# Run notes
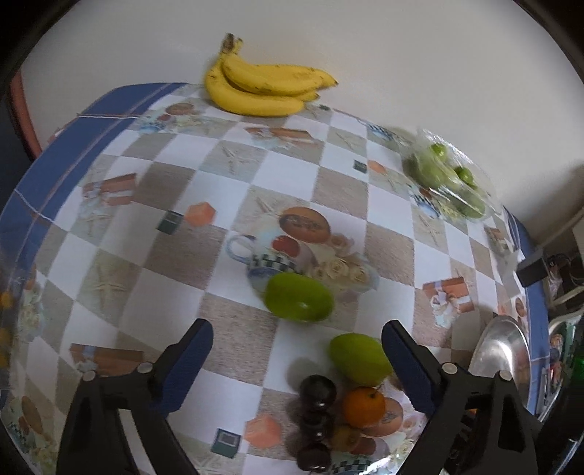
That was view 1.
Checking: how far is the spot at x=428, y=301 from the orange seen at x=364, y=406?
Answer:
about 14.4cm
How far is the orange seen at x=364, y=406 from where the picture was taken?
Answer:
about 13.3cm
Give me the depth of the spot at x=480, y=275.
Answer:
about 25.9cm
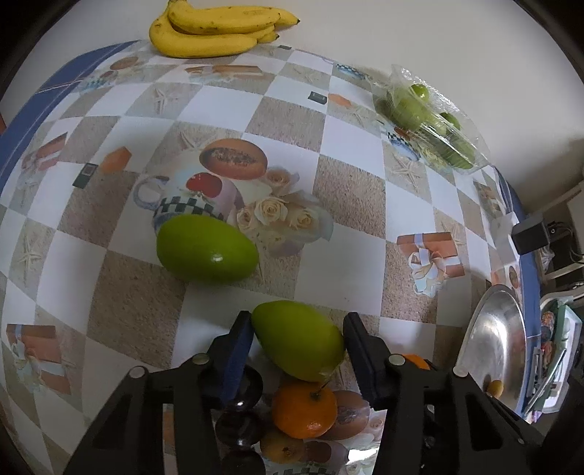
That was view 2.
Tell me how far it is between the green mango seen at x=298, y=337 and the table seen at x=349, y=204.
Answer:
about 11.7cm
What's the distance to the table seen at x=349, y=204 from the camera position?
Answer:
about 17.4cm
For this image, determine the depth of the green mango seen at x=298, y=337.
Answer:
about 10.0cm
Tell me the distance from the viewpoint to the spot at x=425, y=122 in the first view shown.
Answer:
about 32.8cm
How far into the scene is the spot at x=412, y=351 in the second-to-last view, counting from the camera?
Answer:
about 8.2cm
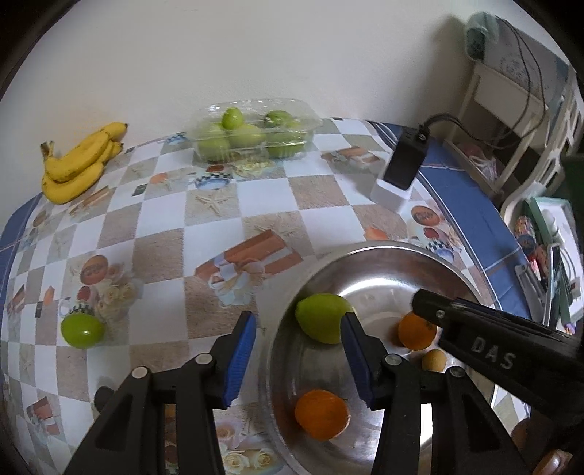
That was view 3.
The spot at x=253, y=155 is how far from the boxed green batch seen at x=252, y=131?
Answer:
about 4.7cm
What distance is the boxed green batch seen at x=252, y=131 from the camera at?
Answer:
about 25.2cm
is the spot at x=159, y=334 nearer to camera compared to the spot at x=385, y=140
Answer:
yes
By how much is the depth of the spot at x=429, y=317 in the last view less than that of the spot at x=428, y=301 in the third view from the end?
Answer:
9.3cm
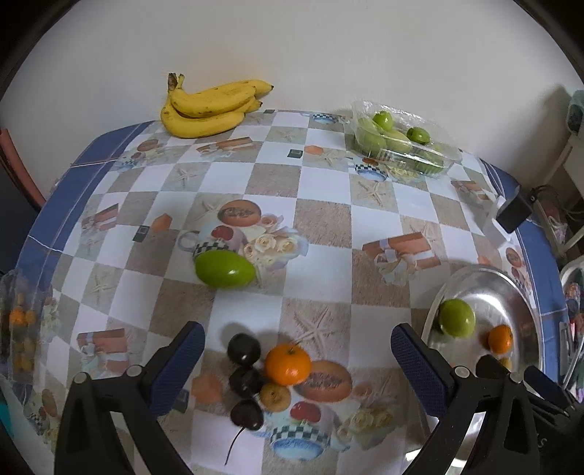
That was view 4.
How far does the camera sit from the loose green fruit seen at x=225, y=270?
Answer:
about 19.3cm
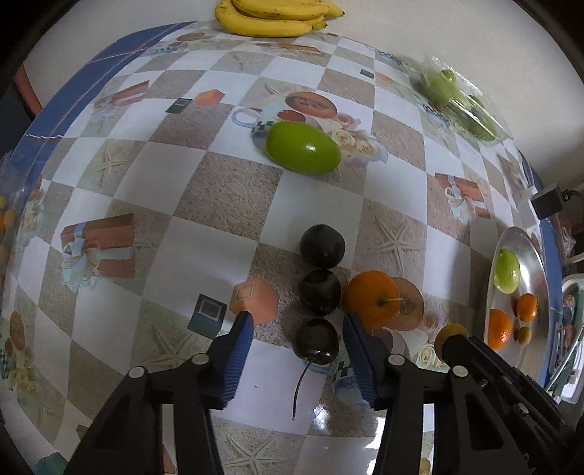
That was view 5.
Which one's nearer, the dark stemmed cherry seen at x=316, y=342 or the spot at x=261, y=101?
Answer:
the dark stemmed cherry seen at x=316, y=342
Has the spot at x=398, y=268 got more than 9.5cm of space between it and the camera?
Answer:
yes
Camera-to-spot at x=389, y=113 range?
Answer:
about 20.5cm
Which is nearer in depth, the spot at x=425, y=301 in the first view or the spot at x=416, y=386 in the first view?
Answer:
the spot at x=416, y=386 in the first view
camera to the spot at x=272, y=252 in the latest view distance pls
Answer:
about 14.9cm
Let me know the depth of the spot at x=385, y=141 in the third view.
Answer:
about 38.1cm
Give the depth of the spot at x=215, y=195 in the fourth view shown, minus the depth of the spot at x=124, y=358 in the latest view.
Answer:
15.8cm
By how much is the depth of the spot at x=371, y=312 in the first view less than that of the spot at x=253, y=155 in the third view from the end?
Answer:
9.7cm
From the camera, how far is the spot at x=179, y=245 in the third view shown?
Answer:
about 21.8cm
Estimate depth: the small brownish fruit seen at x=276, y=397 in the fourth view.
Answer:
about 15.0cm
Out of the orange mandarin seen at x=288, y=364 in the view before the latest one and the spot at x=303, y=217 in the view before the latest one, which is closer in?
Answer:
the orange mandarin seen at x=288, y=364 in the view before the latest one
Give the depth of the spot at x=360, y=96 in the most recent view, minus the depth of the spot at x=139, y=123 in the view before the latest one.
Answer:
-19.4cm
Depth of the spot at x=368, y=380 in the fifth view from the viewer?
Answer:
about 7.4cm
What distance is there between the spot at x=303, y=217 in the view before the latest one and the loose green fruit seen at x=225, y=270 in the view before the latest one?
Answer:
about 11.1cm
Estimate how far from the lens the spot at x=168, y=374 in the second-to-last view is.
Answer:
about 6.8cm
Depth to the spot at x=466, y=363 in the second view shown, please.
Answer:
about 16.6cm
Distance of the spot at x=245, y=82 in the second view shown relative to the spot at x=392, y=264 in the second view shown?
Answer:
about 23.9cm
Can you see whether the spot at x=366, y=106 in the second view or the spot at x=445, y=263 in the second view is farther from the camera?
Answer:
the spot at x=366, y=106 in the second view
